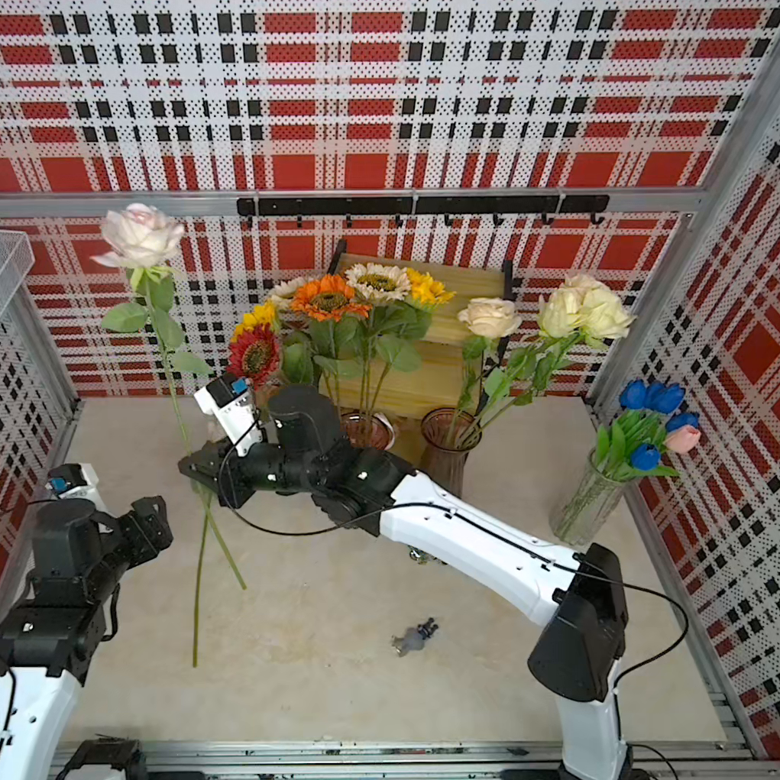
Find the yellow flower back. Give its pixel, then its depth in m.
(265, 312), 0.754 m
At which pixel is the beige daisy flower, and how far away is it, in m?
(384, 287), 0.749 m
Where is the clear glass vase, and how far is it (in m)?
(600, 497), 0.903 m
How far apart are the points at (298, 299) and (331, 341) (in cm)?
7.7
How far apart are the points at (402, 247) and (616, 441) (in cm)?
49.1
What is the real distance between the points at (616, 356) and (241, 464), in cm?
91.7
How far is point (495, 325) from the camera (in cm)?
78.6
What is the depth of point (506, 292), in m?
0.87
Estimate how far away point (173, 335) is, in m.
0.63
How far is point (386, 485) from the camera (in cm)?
56.3
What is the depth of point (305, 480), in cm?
58.8
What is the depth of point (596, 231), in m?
0.98
